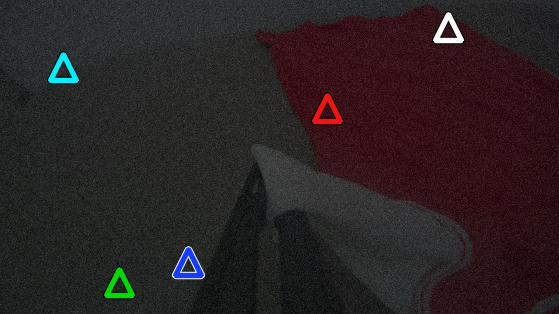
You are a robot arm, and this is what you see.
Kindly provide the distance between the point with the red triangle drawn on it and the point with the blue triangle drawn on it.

About 8 inches apart.

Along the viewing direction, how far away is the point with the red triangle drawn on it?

It's roughly 10 inches from the lens.

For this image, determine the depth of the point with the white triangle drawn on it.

It's roughly 14 inches from the lens.

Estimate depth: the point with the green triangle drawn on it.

About 6 inches from the camera.

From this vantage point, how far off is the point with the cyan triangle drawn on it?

About 22 inches from the camera.

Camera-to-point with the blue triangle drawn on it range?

Looks like 7 inches.

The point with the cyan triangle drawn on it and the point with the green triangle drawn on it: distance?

27 inches

